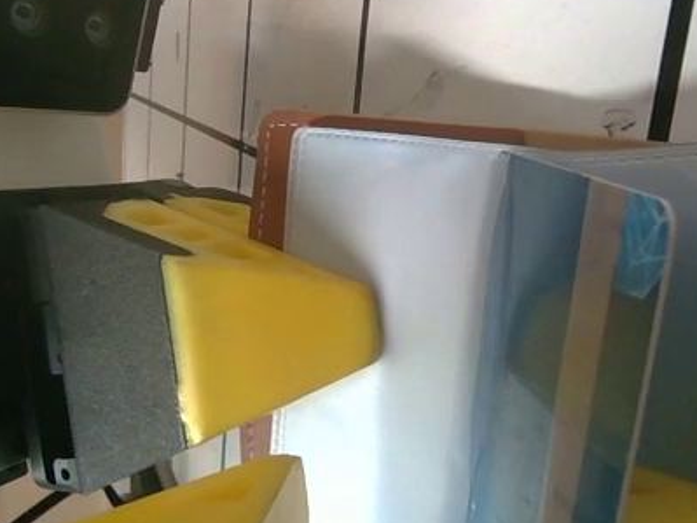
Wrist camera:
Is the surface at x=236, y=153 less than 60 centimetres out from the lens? yes
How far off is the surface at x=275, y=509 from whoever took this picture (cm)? 7.9 centimetres, roughly.
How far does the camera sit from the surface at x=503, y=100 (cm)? It's 12.7 centimetres away.
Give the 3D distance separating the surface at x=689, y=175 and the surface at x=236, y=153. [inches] Around 8.6 inches, point to point.
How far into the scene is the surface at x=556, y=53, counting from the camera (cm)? Looks like 11.3 centimetres.
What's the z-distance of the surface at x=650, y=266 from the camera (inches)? The camera is 2.5 inches from the surface at x=650, y=266.
